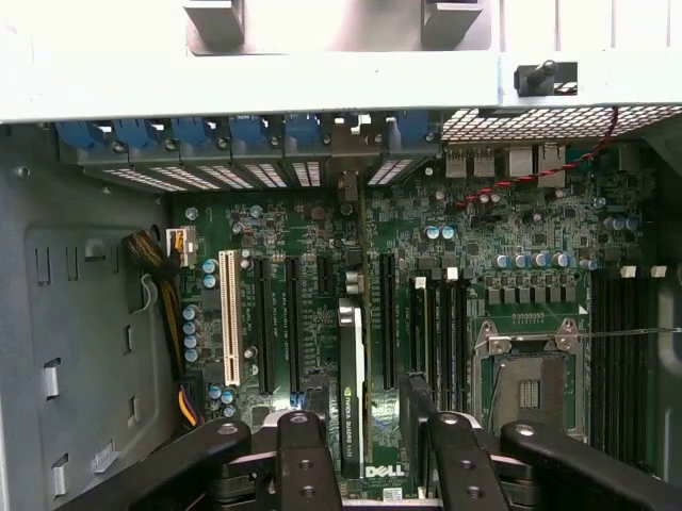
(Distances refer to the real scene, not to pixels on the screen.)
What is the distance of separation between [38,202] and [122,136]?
3.9 centimetres

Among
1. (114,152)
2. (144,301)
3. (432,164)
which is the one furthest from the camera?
(432,164)

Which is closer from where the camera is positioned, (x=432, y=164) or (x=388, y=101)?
(x=388, y=101)

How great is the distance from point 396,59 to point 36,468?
0.603 feet

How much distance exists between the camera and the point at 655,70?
127 mm

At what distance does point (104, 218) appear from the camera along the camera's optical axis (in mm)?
198

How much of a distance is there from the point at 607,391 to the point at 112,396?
30.7cm

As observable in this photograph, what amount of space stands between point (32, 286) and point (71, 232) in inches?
1.24

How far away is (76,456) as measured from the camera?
16.9 cm

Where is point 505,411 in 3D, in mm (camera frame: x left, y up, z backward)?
(-113, -103, -284)

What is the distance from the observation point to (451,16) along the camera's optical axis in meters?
0.255

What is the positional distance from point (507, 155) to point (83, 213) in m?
0.228

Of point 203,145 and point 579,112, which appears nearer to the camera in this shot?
point 203,145

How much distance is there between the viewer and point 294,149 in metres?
0.165

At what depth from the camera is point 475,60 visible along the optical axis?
0.125 metres

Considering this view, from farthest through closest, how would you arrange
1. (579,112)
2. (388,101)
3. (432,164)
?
1. (432,164)
2. (579,112)
3. (388,101)

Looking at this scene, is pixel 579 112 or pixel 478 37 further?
pixel 478 37

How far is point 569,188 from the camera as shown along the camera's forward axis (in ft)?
0.918

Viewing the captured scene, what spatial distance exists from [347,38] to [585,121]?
0.532ft

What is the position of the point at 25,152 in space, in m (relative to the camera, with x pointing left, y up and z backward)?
(0.110, 0.038, -0.145)

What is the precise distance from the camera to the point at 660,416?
286 millimetres

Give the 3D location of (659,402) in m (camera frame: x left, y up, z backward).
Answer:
(-0.220, -0.098, -0.286)

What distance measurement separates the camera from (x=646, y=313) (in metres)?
0.285
